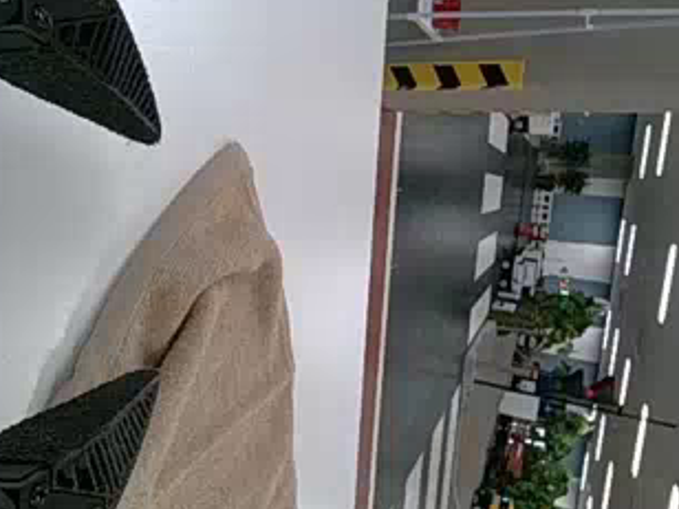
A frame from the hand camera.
(1) the depth at the spot at [338, 23]? Use centimeters. Use a full sentence.
Solution: The spot at [338, 23] has a depth from the camera of 42.9 cm.
(2) Tell me if the spot at [468, 190] is nearer to the camera than 1000 cm. (Y/N)
Solution: Y.
(3) Let me know the depth of the spot at [336, 342]. Use centimeters. Use a full sentence.
Solution: The spot at [336, 342] appears at a camera distance of 50.3 cm.
(4) Work out how far the spot at [333, 241] is from the camera's viewpoint. Use centimeters. Use a full sentence.
Solution: In this image, the depth of the spot at [333, 241] is roughly 47.2 cm.
(5) I need to know if the spot at [228, 175] is closer than 57 cm to the camera. (Y/N)
Solution: Y.
(6) What is the depth value of the spot at [600, 212]? Use centimeters. Use a full sentence.
Solution: The z-distance from the camera to the spot at [600, 212] is 1133.2 cm.
(7) Estimate how far from the lens the spot at [272, 62] is. Use centimeters. Use a full sentence.
Solution: From the lens, the spot at [272, 62] is about 34.7 cm away.
(8) How much distance lies between the spot at [272, 62] and the spot at [468, 190], point to point? Use centimeters. Reply in plain English.
Solution: Straight-line distance, the spot at [272, 62] to the spot at [468, 190]: 539.9 cm.
